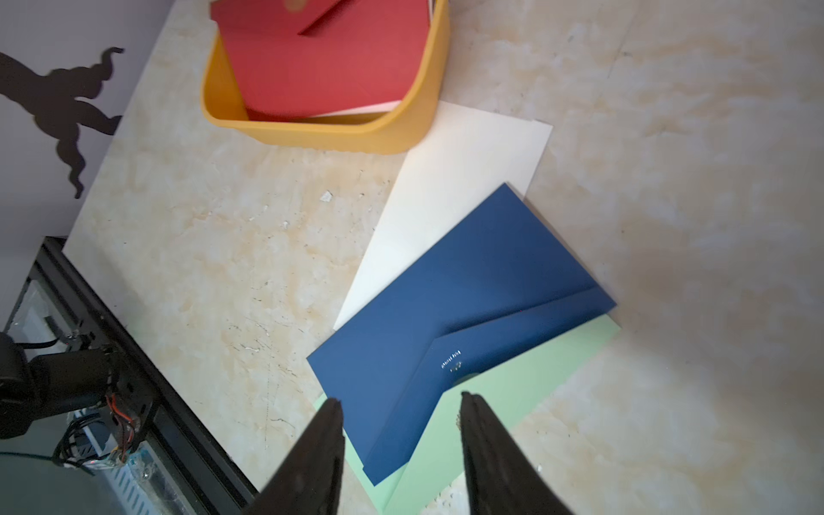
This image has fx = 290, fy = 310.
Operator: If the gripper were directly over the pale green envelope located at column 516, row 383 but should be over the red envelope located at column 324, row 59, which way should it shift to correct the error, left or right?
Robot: left
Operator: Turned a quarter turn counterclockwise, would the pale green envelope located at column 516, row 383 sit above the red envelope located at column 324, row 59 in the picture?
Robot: yes
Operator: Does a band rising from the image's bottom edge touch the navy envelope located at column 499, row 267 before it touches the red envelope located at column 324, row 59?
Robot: yes
